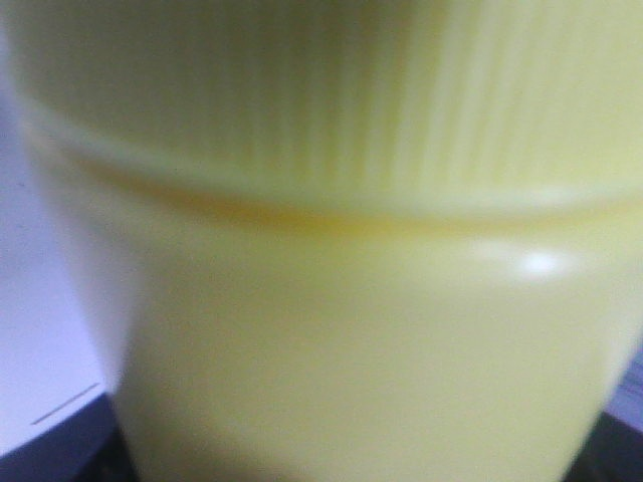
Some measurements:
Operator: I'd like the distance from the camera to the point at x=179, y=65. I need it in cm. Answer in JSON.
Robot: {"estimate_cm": 7.9}
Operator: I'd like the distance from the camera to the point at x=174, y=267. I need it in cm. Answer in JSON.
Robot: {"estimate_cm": 8.5}
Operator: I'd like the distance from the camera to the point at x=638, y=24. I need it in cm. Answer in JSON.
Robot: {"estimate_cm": 8.8}
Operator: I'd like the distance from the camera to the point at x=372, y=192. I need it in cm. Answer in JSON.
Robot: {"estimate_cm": 13.3}
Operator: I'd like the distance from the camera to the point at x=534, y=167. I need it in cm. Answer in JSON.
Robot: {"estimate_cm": 13.0}
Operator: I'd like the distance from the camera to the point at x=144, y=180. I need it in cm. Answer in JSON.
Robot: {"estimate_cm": 8.7}
